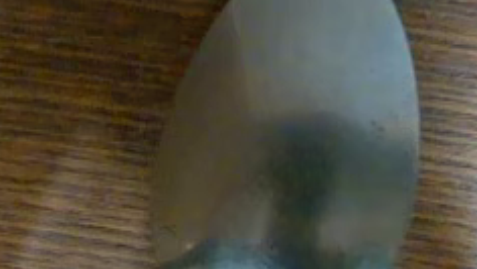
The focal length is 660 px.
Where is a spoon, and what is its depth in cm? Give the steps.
Location: (285, 168)
Opposite edges: (154, 244), (399, 244)
Span in pixels = 399 − 154 = 245 px
Real span ≈ 2.7 cm
Depth = focal length × real span ÷ span in pixels = 660 × 2.7 ÷ 245 = 7.3 cm
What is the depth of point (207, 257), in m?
0.071
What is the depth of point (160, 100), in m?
0.079
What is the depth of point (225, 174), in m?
0.069
